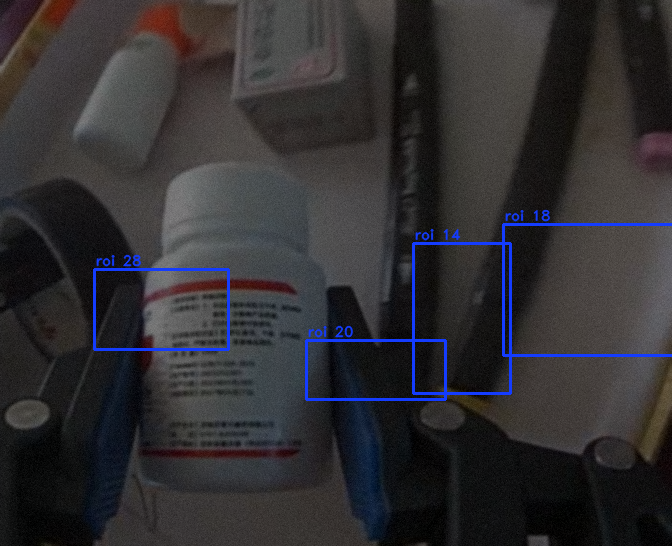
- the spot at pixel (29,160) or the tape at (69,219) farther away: the spot at pixel (29,160)
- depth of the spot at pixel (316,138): 17.4 cm
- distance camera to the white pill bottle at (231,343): 9.7 cm
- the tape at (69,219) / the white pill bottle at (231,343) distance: 6.8 cm
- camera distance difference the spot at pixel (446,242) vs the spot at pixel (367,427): 7.7 cm
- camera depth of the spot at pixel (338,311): 11.2 cm
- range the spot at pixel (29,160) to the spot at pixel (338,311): 16.0 cm
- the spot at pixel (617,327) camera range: 14.2 cm
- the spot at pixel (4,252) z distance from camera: 14.7 cm
